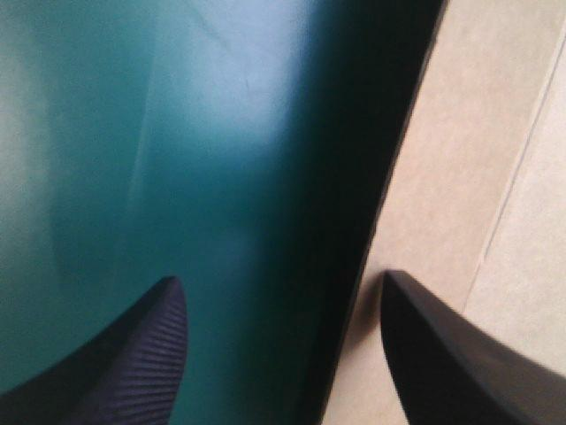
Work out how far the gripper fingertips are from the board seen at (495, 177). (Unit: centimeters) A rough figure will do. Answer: 8 cm.
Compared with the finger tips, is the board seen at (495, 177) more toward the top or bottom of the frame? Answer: Top.
